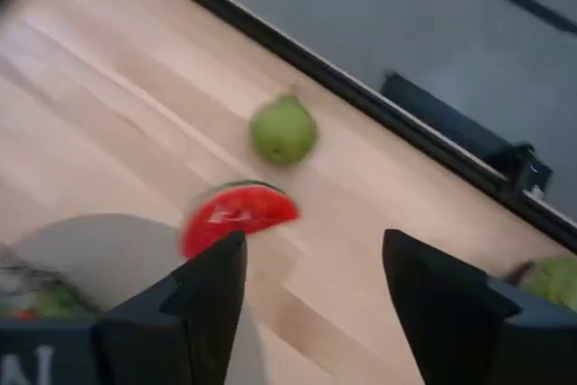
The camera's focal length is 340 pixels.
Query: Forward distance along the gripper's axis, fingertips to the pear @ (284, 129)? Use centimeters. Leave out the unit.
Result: 30
